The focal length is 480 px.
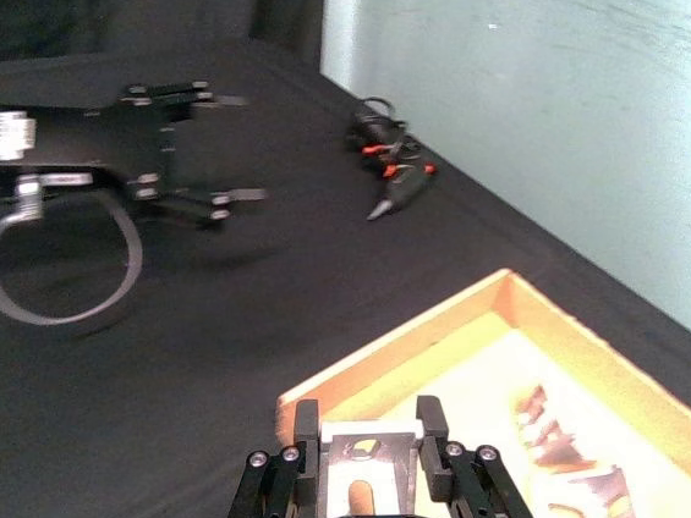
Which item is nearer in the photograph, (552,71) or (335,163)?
(335,163)

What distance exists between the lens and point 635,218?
66.8 cm

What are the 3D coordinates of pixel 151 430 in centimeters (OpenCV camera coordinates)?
(-11.2, 9.9, 27.4)

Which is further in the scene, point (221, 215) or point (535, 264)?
point (535, 264)

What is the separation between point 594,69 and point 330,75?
0.568 m

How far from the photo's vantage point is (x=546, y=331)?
1.158 feet

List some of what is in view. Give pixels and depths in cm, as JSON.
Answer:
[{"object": "angle iron", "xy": [366, 470], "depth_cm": 15.8}]

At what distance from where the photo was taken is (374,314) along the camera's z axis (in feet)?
1.197

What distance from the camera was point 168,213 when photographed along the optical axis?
0.275 metres

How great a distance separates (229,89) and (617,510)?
561 mm

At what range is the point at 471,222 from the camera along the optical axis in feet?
1.530

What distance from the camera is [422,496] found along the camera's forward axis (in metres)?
0.270

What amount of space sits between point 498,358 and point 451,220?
0.159 meters

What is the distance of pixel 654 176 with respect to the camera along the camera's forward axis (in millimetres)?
629

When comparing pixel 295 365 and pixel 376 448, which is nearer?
pixel 376 448

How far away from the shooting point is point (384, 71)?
95.8 centimetres

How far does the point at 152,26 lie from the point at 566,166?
658 millimetres

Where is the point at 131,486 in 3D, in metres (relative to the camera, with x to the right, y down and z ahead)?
(-0.113, 0.121, 0.251)
